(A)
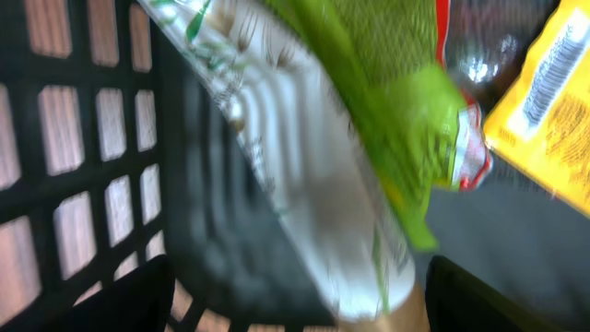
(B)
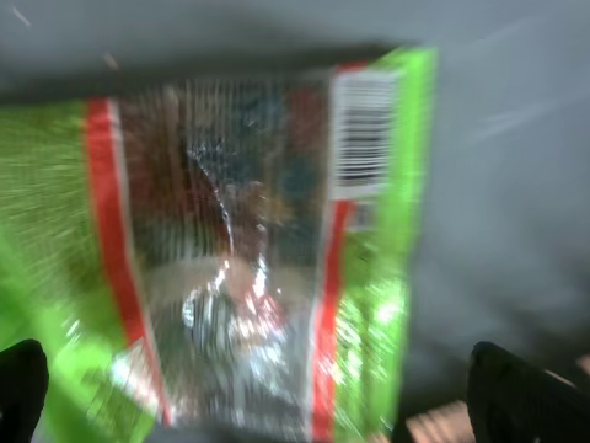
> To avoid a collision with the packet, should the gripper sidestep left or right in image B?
right
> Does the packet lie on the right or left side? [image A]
right
